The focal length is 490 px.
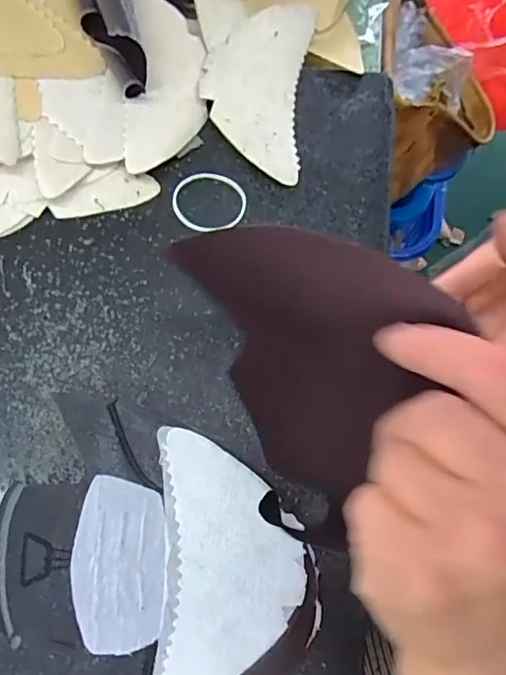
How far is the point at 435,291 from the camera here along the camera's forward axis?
0.176 meters

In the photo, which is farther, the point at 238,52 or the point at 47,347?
the point at 238,52

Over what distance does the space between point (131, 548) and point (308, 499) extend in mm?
108

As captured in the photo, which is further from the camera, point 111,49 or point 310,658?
point 111,49

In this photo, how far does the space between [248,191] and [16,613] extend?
0.310m

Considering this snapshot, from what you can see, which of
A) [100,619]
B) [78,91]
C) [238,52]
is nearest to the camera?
[100,619]

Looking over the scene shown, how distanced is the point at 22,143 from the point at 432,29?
39.3cm

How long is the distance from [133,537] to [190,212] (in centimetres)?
22.2

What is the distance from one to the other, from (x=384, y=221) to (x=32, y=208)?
0.788 feet

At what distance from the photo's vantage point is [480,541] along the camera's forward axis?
0.118 m

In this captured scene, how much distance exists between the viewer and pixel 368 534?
0.136 m

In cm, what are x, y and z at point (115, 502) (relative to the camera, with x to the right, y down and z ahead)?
(-8.3, 9.9, 26.6)

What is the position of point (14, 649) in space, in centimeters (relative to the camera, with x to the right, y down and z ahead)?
(-13.5, 17.6, 23.3)

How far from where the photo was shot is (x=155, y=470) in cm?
27.5

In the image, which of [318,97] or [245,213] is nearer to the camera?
[245,213]

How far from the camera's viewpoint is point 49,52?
0.353m

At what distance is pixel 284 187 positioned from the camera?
368mm

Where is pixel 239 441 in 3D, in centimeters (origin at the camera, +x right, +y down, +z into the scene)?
(-1.0, 6.8, 29.4)

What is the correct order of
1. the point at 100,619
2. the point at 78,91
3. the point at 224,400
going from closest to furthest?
the point at 100,619
the point at 224,400
the point at 78,91

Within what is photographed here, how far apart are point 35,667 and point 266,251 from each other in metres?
0.253

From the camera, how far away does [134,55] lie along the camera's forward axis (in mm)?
351

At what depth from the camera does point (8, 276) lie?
1.077ft

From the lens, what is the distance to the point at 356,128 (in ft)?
1.289
